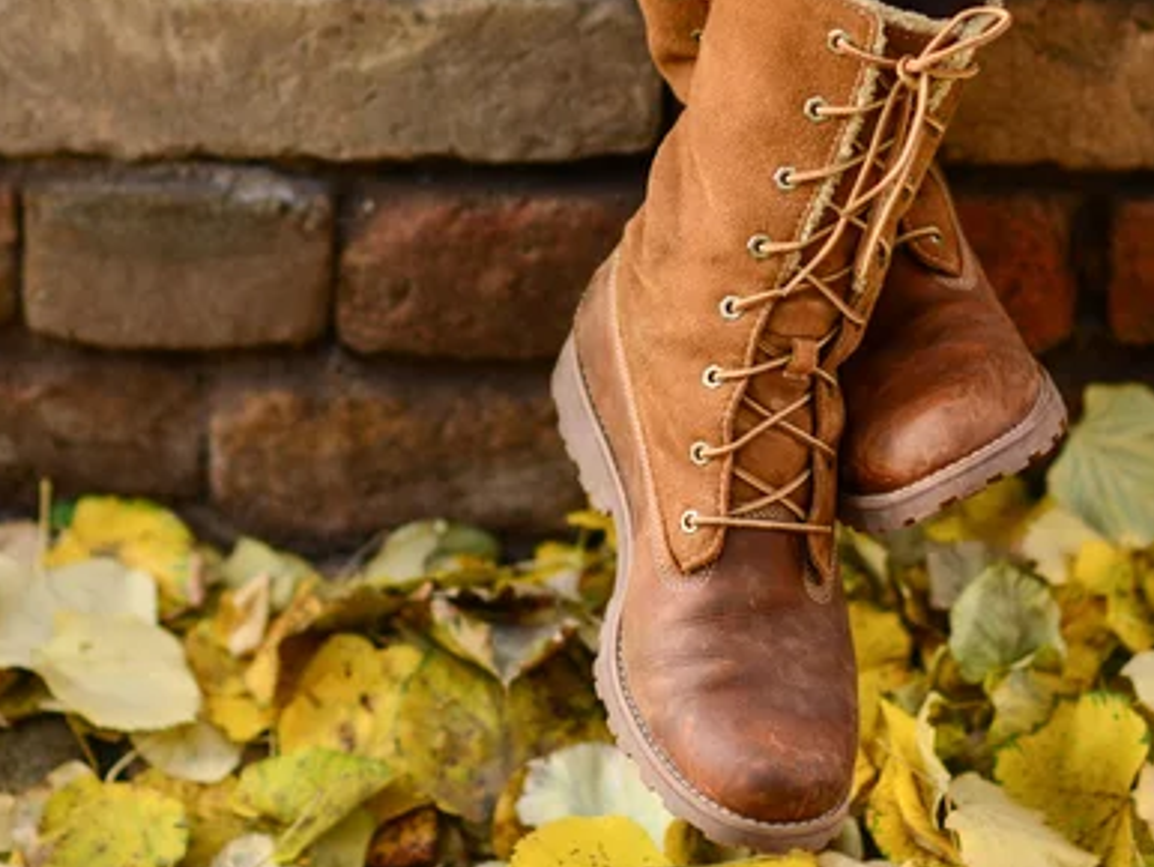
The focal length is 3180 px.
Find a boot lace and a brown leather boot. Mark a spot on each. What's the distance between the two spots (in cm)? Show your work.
Boot lace: at (835, 264), depth ≈ 118.5 cm
Brown leather boot: at (751, 390), depth ≈ 119.5 cm
Offset across the image ≈ 5.6 cm
Depth offset = 119.5 - 118.5 = 1.0 cm
Total distance = √(offset across the image² + depth offset²) = √(5.6² + 1.0²) = 5.7 cm
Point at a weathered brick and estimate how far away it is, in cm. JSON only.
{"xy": [297, 64], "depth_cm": 142.0}
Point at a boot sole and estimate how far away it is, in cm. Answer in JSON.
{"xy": [608, 650], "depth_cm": 121.6}
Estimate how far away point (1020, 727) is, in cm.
130.5
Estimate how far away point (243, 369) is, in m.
1.476
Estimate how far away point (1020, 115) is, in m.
1.439
